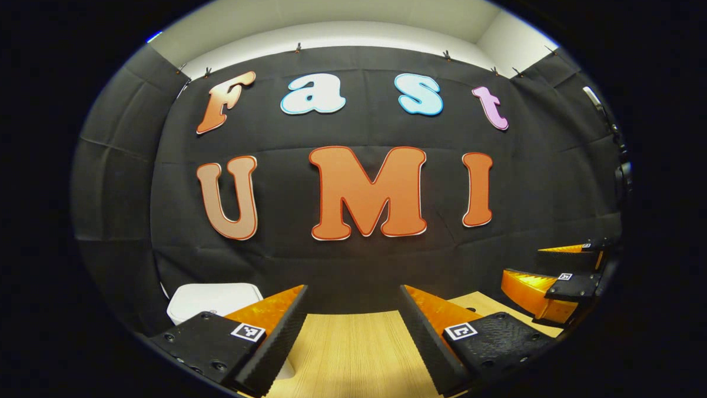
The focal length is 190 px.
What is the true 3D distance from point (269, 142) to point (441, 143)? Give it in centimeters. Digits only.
59.1
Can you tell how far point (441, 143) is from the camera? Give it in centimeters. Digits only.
57.8
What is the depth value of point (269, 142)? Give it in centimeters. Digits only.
57.3
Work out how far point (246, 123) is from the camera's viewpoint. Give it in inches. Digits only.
22.6
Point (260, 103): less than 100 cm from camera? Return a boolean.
true
